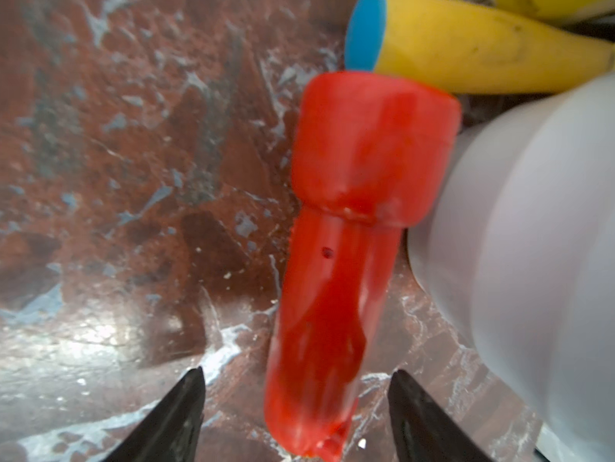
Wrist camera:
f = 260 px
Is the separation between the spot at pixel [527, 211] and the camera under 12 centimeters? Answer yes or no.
Yes.

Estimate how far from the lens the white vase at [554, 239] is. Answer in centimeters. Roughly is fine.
Estimated at 7 centimeters.

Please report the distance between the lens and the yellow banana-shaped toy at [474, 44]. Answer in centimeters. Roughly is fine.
Its depth is about 9 centimeters.

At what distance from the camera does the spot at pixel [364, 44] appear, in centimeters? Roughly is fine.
I'd say 8 centimeters.

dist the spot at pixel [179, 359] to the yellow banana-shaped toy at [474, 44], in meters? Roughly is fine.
About 0.15 meters.

